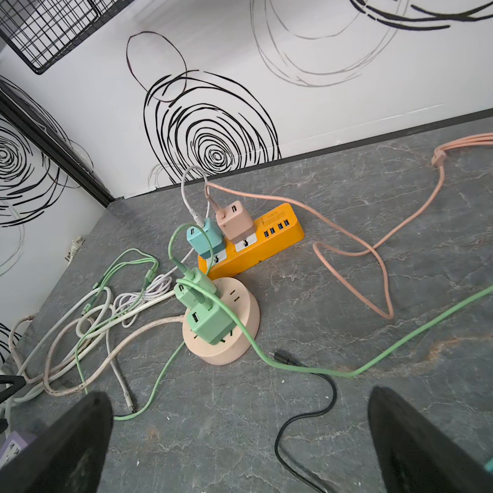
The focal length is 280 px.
quick one: does the orange power strip move right or left to get to the teal adapter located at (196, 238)?
Left.
Does pushing the gripper 12 centimeters ahead make its fingertips overshoot the teal adapter? Return a boolean.
False
